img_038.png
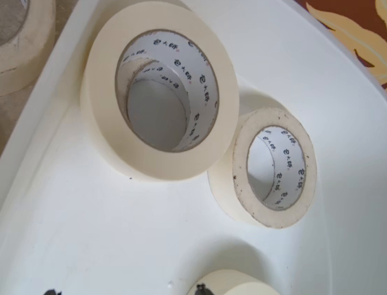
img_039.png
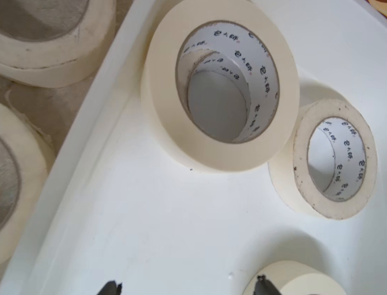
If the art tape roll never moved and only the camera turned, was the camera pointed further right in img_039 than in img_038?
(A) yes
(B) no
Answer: B
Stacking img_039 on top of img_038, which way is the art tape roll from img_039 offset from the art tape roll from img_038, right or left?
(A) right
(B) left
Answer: A
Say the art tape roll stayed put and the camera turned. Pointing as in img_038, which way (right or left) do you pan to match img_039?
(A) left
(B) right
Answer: A
